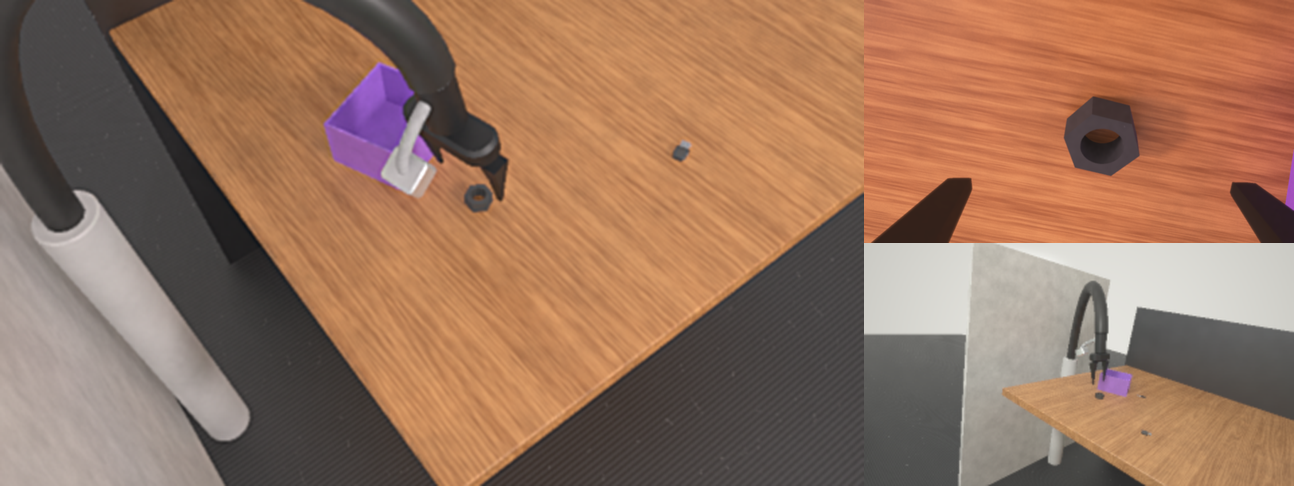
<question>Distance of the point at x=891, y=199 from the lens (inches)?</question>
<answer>About 9 inches.</answer>
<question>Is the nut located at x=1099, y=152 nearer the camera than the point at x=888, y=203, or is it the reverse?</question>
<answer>I'd say the nut located at x=1099, y=152.</answer>
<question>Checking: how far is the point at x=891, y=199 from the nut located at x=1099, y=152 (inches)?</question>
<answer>I'd say 5 inches.</answer>
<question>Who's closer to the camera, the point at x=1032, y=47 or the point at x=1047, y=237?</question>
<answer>It looks like the point at x=1032, y=47 is nearer.</answer>
